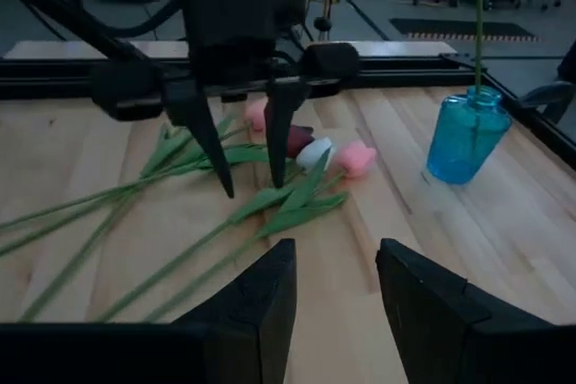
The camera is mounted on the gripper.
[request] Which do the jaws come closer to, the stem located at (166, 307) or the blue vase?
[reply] the stem
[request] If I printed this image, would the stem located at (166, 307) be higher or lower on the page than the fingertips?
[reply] lower
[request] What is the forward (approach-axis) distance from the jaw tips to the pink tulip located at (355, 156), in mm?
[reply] approx. 260 mm
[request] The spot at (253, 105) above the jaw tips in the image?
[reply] yes
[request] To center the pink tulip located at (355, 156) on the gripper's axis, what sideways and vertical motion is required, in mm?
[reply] 39 mm to the right, 35 mm down
